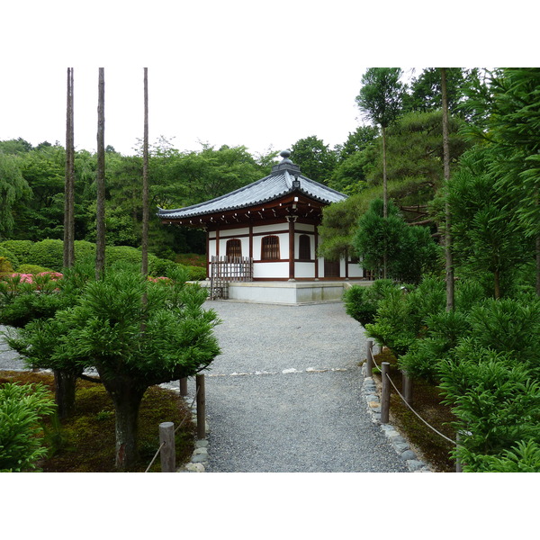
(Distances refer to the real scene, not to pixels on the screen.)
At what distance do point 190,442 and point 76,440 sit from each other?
0.75m

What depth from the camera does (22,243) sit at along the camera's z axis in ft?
32.0

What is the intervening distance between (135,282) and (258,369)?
257 centimetres

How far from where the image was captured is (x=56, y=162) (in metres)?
13.4

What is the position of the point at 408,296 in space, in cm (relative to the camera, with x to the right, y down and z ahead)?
(116, 22, 287)

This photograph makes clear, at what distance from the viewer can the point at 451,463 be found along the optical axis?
2.00 m

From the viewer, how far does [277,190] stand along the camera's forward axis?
9867mm

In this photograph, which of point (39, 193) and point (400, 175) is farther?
point (39, 193)

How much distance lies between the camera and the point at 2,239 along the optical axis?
10.4 meters

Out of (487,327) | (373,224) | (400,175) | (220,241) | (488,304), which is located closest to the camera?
(487,327)

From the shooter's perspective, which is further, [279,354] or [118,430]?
[279,354]

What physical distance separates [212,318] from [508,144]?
4.93ft

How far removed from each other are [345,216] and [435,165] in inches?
81.9

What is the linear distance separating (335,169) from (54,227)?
12.7m

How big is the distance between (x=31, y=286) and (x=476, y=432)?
109 inches

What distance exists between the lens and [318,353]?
4418mm

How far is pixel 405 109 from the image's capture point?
4.14 metres

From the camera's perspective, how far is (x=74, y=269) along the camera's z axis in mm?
2334

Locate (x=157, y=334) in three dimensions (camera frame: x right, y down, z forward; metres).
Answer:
(-0.57, 0.32, 1.73)

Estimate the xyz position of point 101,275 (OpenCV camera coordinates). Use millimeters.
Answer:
(-916, 32, 1857)

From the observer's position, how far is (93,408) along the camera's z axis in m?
2.78

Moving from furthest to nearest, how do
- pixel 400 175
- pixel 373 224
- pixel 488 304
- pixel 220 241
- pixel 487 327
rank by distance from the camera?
pixel 220 241 → pixel 400 175 → pixel 373 224 → pixel 488 304 → pixel 487 327
